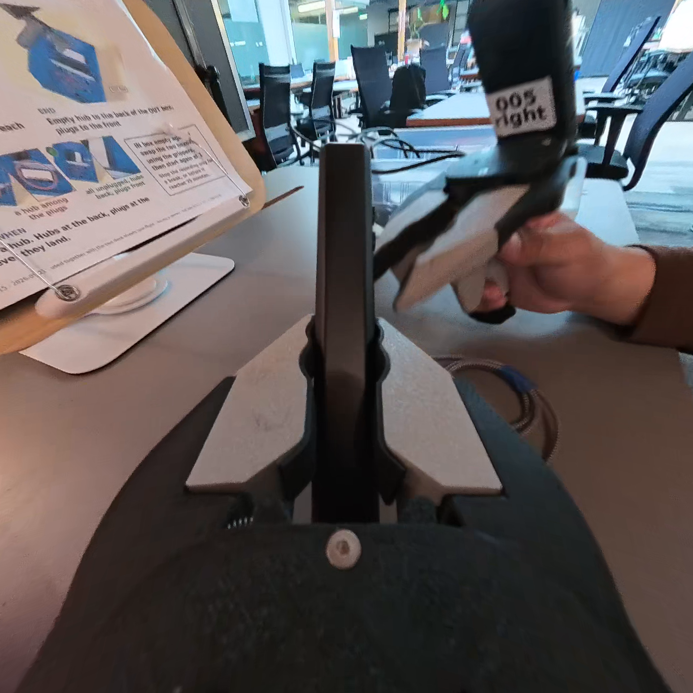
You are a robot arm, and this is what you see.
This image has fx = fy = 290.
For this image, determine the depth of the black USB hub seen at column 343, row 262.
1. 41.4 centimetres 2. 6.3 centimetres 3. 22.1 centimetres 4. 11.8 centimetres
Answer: 4
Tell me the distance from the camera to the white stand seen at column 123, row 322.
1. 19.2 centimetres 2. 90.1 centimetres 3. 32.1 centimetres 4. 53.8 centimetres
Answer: 3
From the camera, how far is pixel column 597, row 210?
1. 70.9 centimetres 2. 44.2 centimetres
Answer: 2
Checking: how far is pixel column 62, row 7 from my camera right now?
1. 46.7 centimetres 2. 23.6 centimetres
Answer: 2
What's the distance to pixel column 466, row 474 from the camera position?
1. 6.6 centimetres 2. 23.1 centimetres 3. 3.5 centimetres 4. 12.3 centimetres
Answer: 1
